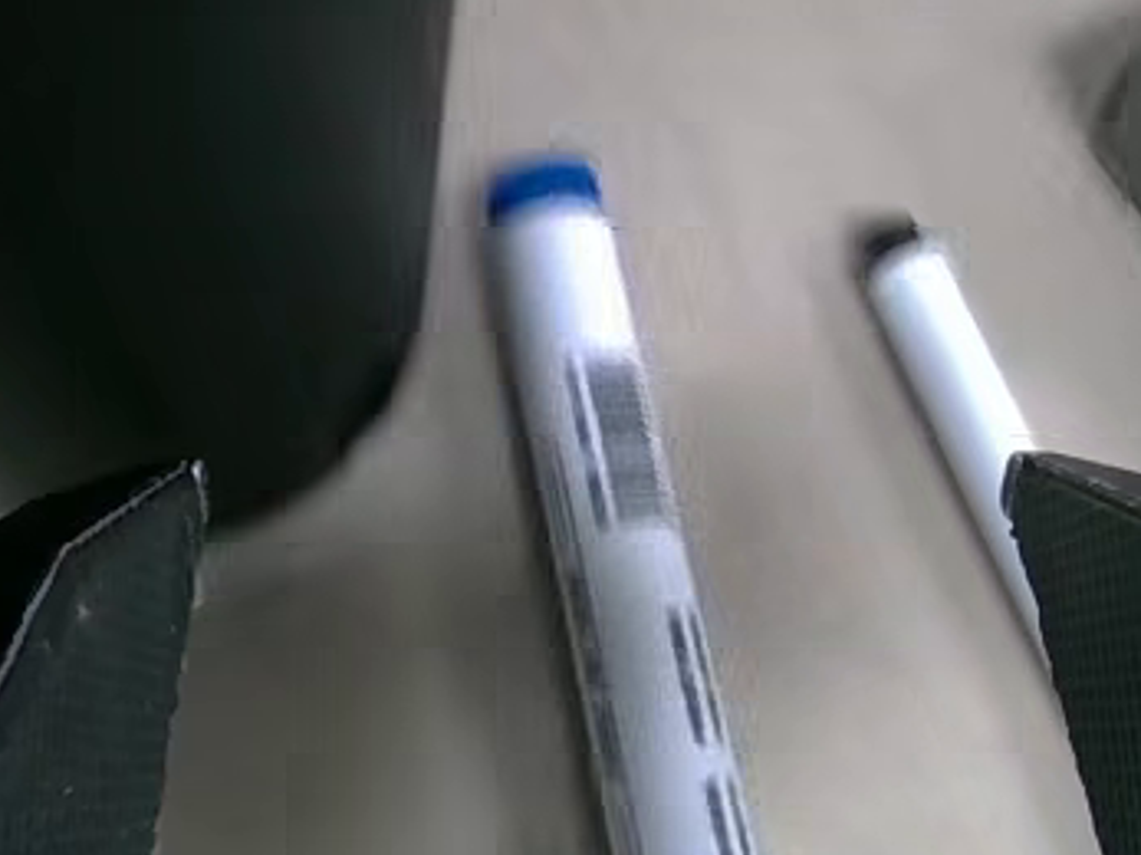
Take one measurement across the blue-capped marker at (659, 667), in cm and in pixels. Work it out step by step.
True span ≈ 1.3 cm
Opposite edges: (579, 684), (708, 658)
Apparent span = sqrt((708 - 579)^2 + (684 - 658)^2) = 132 px
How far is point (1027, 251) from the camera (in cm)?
15.8
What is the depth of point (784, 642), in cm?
13.8
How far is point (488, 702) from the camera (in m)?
0.134
